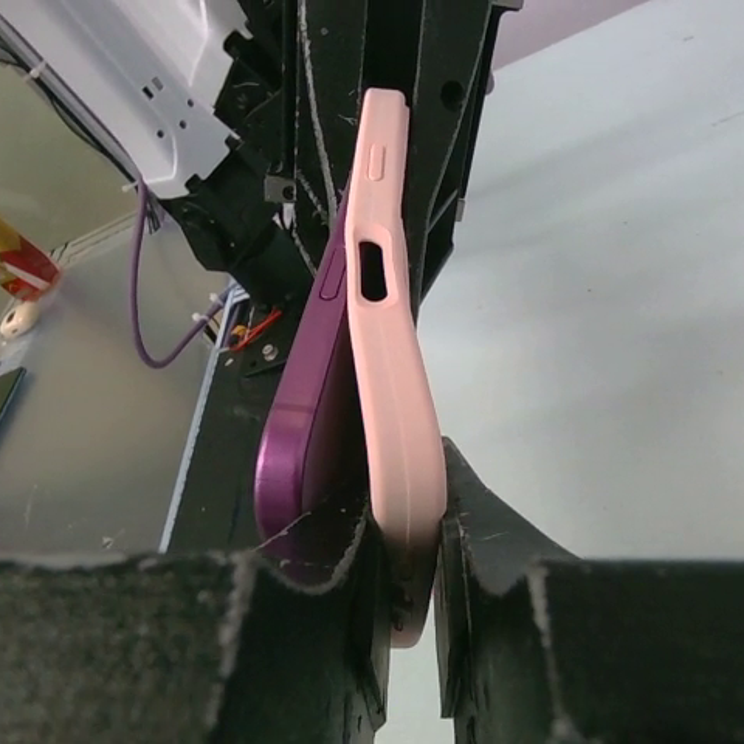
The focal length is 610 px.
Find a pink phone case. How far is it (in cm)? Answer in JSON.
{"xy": [405, 456], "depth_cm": 9.7}
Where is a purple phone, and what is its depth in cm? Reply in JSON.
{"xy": [309, 445], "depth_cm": 10.9}
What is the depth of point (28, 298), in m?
0.859
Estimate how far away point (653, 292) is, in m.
0.399
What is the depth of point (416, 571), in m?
0.102
